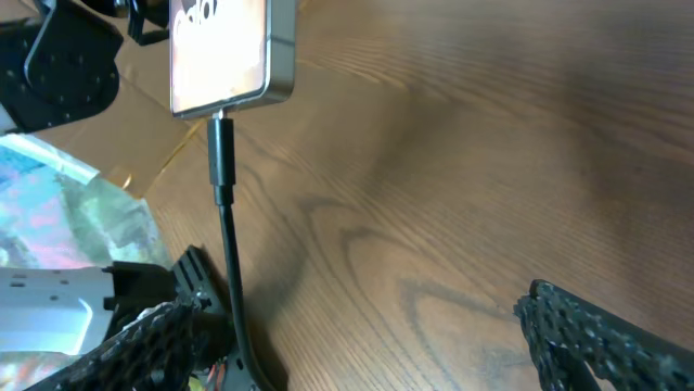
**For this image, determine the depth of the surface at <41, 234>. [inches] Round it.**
30 inches or so.

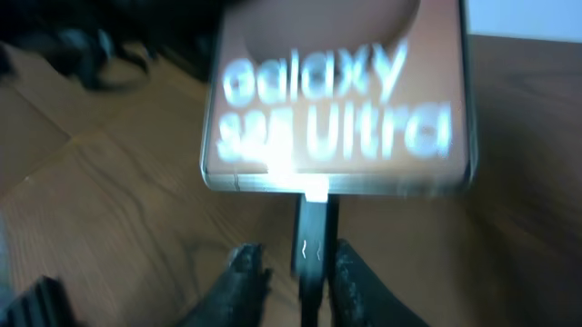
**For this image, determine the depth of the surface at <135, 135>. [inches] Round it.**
25 inches or so.

